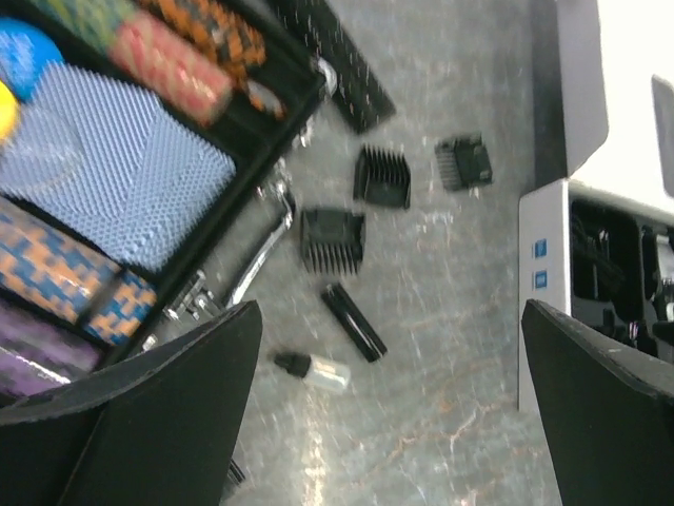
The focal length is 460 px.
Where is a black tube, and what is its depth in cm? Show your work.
Pixel: (360, 331)
Opposite edges: (327, 286), (380, 358)
Span in the image = √((380 - 327)² + (358 - 286)²) = 89 px
Real span ≈ 6.7 cm
Depth = focal length × real span / span in the image = 460 × 6.7 / 89 = 34.6 cm
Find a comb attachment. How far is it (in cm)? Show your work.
Pixel: (332, 231)
Opposite edges: (332, 208), (332, 273)
Span in the image = 273 - 208 = 65 px
Real span ≈ 5.0 cm
Depth = focal length × real span / span in the image = 460 × 5.0 / 65 = 35.4 cm
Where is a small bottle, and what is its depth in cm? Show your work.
Pixel: (319, 371)
Opposite edges: (274, 357), (348, 381)
Span in the image = √((348 - 274)² + (381 - 357)²) = 78 px
Real span ≈ 5.5 cm
Depth = focal length × real span / span in the image = 460 × 5.5 / 78 = 32.4 cm
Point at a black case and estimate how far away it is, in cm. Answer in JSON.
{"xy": [249, 134], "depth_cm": 33.2}
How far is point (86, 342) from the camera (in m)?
0.248
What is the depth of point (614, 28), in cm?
49.5
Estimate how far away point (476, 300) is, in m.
0.416
